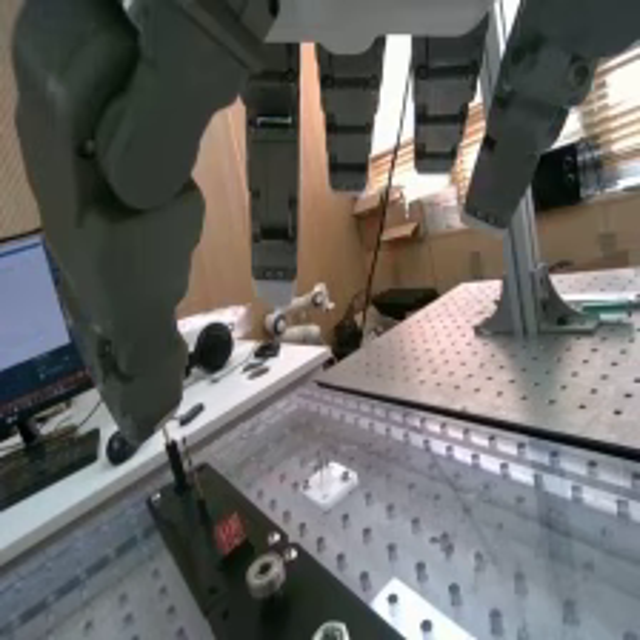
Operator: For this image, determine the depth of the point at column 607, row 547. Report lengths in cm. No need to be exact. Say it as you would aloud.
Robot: Twenty-one centimetres
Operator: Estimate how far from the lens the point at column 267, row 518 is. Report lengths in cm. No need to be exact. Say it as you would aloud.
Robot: Thirty-two centimetres
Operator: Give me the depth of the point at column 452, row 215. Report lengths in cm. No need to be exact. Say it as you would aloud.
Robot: Two hundred ninety-two centimetres
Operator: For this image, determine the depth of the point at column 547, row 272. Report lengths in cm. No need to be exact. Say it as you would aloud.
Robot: Forty-eight centimetres
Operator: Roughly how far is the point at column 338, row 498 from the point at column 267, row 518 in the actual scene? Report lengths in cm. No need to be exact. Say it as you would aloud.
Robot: Six centimetres
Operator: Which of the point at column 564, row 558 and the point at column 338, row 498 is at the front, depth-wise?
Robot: The point at column 564, row 558
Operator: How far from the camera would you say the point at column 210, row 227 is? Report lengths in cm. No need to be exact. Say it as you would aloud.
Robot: Two hundred seventy-eight centimetres
